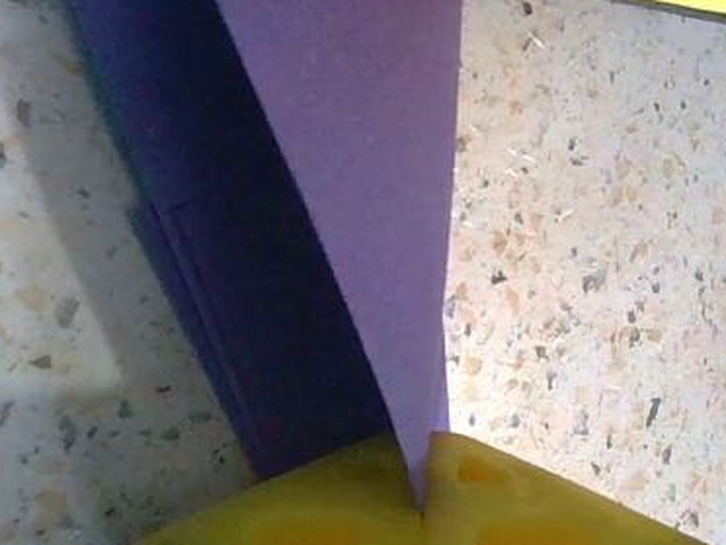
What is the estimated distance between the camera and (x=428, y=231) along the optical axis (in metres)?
0.088

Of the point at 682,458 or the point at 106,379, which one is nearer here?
the point at 106,379

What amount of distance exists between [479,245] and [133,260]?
0.159 ft

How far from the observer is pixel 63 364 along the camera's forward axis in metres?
0.076

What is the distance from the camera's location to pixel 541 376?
4.53 inches

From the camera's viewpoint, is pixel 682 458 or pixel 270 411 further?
pixel 682 458

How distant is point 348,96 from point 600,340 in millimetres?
69

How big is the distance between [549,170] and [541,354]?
0.028m

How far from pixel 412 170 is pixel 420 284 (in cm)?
1.3

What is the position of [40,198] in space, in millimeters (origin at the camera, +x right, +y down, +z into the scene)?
(-31, -7, 73)

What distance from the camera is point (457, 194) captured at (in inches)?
4.09

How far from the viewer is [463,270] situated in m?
0.105

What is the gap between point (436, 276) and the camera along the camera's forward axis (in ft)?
0.297

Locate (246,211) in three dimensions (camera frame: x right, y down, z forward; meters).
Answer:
(-0.013, -0.007, 0.083)

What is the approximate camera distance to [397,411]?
8.3cm

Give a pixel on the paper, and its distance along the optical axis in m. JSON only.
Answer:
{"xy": [362, 141], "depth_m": 0.078}

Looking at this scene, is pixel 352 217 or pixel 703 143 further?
pixel 703 143

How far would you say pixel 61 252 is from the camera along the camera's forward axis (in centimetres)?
7.5
